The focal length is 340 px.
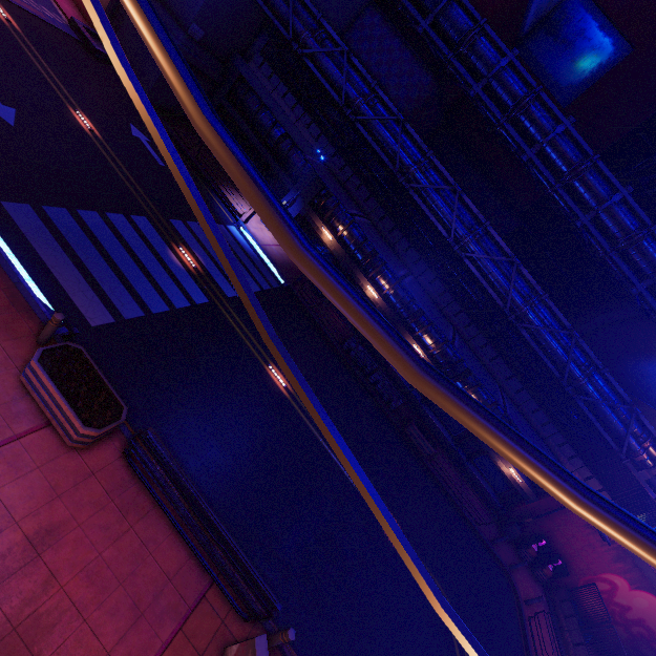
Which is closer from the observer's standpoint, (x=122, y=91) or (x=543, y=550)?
(x=122, y=91)

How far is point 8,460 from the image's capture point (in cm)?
644

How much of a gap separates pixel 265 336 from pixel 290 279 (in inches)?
798

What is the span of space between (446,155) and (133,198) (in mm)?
25608

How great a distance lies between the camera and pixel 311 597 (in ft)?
31.5

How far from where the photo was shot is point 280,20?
21629mm

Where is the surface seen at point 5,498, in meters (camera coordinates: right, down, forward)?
(-5.82, 3.07, 6.11)

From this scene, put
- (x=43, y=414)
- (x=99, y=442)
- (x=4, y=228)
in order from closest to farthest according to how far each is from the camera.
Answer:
(x=43, y=414), (x=99, y=442), (x=4, y=228)

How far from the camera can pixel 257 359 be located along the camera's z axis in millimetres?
14201

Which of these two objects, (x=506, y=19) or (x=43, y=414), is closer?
(x=43, y=414)

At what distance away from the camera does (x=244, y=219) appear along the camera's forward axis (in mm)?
21192

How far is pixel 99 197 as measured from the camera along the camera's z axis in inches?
506

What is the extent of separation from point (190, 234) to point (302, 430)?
10.5 metres

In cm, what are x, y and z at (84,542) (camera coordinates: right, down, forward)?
(-472, 414, 655)

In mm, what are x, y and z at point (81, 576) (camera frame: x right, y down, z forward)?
(-4545, 4579, 6232)

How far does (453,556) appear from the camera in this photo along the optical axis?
16484 millimetres

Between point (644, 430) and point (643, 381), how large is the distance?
1006 cm

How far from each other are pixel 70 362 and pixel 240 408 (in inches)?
217

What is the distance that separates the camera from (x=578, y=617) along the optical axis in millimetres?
21415

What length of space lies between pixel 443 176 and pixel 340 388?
14237 mm

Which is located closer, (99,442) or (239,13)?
(99,442)

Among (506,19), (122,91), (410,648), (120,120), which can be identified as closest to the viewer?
(410,648)

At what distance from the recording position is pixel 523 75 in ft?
62.4
